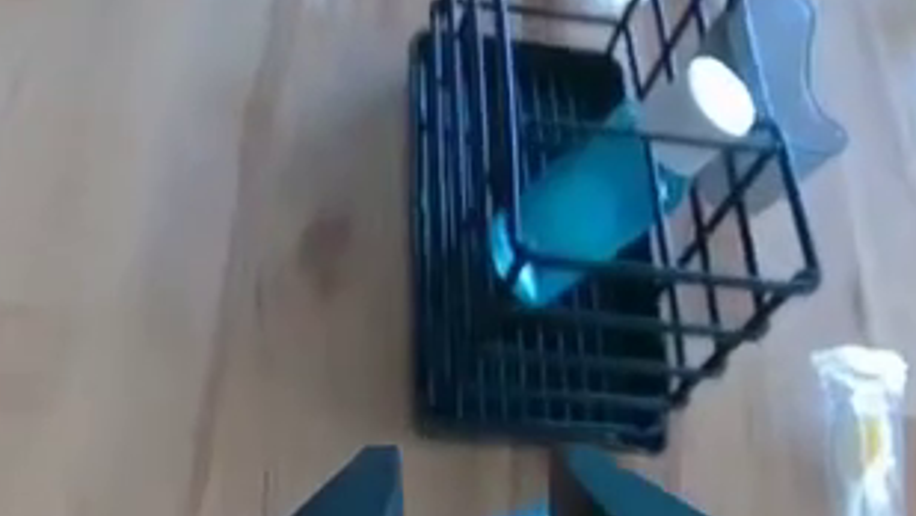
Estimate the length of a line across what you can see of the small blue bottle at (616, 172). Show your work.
Actual span ≈ 3.0 cm
Edges: (590, 139), (654, 221)
Span in pixels = sqrt((654 - 590)^2 + (221 - 139)^2) = 104 px
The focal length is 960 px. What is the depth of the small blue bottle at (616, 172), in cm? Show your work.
Distance = focal length * actual span / span in pixels = 960 * 3.0 / 104 = 27.7 cm
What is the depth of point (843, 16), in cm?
42.3
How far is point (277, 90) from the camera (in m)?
0.346
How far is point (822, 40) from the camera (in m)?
0.413
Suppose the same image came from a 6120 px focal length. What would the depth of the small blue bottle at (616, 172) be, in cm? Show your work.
Distance = focal length * actual span / span in pixels = 6120 * 3.0 / 104 = 176.5 cm
